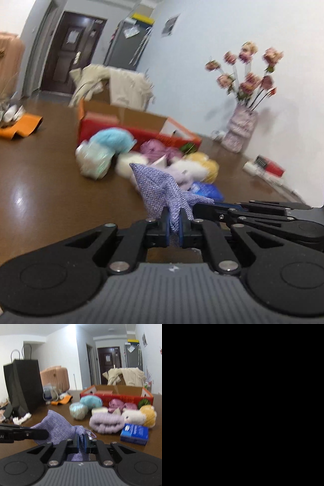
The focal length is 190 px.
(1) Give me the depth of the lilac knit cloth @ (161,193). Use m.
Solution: 0.166
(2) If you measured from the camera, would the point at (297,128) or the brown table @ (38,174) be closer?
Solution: brown table @ (38,174)
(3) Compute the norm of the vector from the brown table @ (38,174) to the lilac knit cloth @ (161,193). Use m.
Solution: 0.223
